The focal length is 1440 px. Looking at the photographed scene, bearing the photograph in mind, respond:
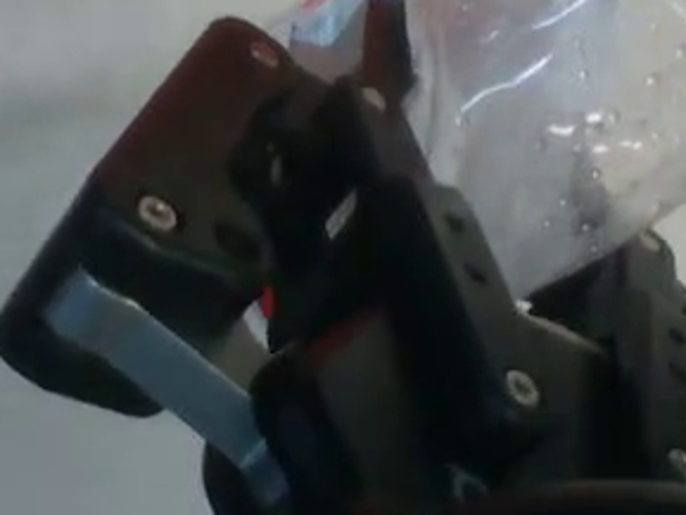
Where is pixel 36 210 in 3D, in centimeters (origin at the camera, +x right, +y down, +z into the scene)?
(-11.0, -1.7, 51.6)

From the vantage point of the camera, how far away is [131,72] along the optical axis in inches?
19.54

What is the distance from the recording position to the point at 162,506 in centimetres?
58.3

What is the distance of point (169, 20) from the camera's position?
19.28 inches

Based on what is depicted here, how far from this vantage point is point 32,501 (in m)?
0.574

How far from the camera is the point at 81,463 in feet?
1.866

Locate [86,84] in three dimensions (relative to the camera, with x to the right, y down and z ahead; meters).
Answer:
(-0.088, -0.060, 0.496)

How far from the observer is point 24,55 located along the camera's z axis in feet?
1.604

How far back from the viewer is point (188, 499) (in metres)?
0.583

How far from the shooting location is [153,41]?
0.492 m

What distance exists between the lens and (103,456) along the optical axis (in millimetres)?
569
